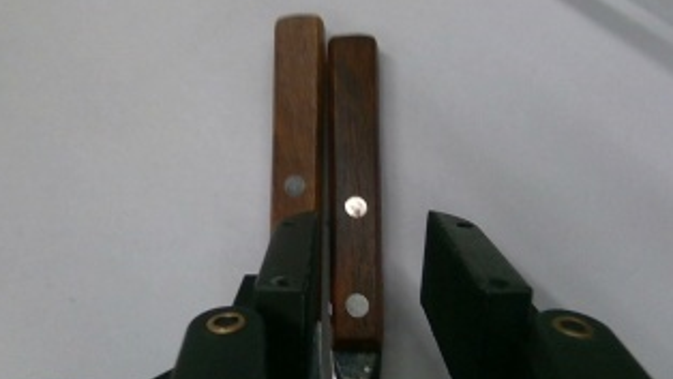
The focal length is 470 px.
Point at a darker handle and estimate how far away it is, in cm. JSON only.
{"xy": [354, 183], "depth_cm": 12.7}
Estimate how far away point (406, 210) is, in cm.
13.5
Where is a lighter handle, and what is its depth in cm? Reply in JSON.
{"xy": [298, 118], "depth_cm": 13.6}
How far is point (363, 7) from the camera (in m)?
0.163
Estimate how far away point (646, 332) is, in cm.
11.6
